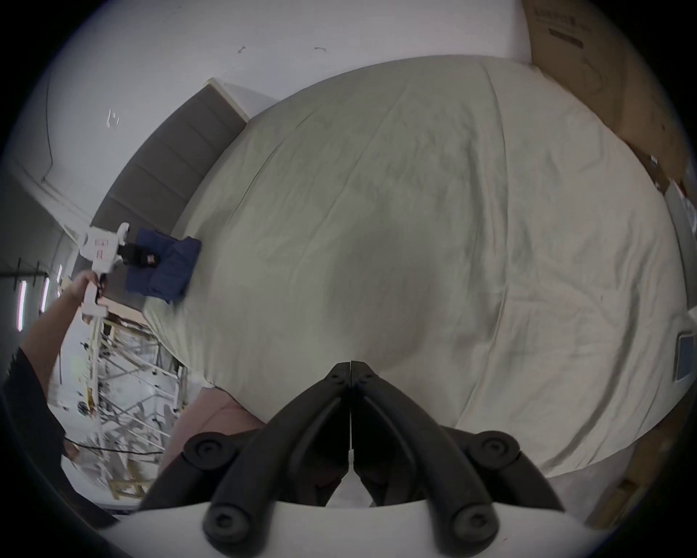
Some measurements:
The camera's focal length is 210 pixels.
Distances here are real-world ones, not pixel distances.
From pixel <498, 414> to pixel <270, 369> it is 0.240m.
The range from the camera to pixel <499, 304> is 0.153m.
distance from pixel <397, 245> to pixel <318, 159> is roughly 0.243m
